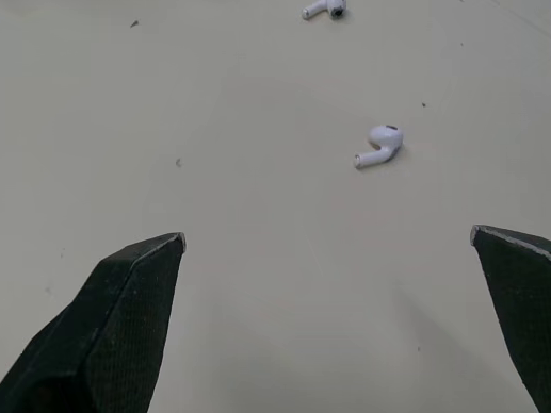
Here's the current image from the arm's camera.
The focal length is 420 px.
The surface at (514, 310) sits 82 mm from the camera.
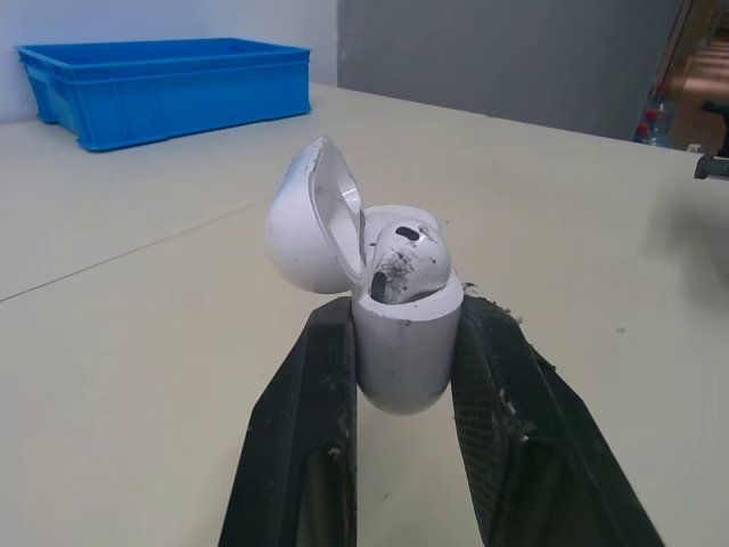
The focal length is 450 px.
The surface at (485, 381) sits 67 mm from the camera.
